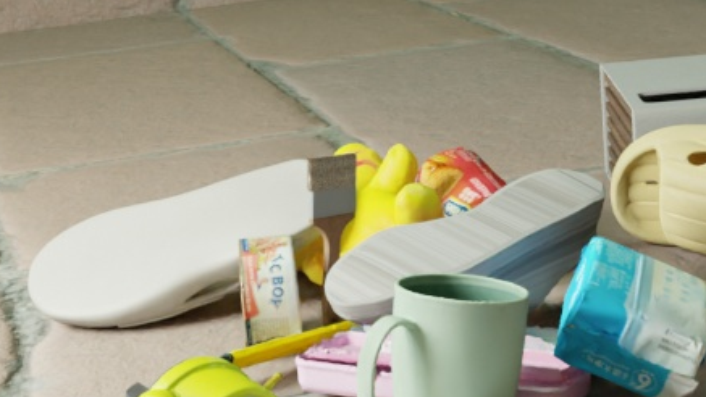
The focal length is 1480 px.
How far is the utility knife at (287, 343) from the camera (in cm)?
108.2
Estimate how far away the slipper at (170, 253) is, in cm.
122.0
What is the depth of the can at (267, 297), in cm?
111.6
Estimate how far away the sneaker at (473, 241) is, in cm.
108.6
